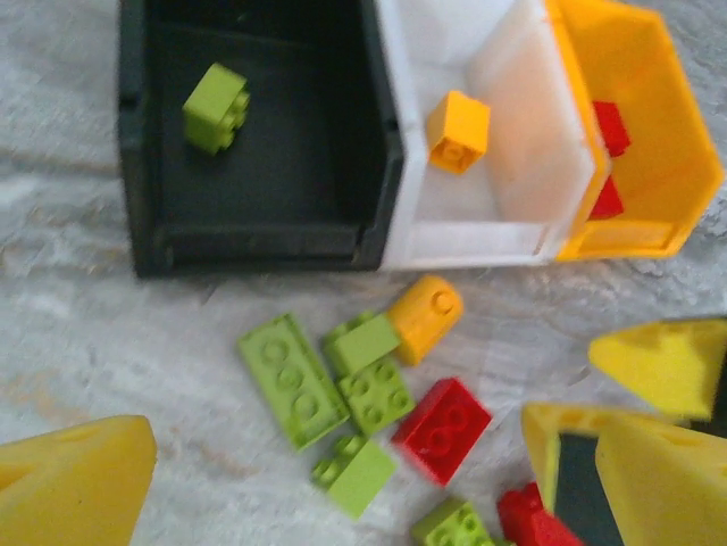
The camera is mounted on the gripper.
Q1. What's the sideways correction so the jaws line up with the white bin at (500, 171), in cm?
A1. 8.9 cm right.

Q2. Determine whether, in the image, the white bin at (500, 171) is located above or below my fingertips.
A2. Above.

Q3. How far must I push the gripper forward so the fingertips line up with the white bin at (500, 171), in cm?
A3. Approx. 25.0 cm.

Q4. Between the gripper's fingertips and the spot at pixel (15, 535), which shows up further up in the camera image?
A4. The gripper's fingertips.

